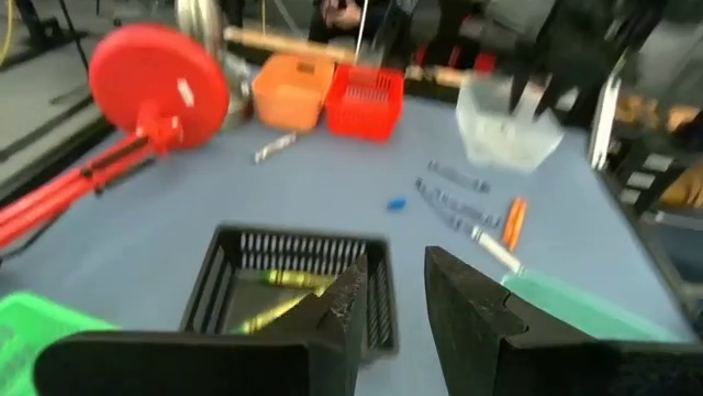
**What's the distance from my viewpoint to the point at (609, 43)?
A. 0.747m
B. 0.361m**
B. 0.361m

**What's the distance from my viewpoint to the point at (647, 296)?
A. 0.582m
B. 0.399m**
B. 0.399m

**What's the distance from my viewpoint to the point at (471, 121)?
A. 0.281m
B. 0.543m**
B. 0.543m

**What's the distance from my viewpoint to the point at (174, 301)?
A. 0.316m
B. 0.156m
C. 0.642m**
A. 0.316m

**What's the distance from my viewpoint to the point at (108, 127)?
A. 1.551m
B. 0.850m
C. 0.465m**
C. 0.465m

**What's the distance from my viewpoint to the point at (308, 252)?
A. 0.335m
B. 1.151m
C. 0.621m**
A. 0.335m

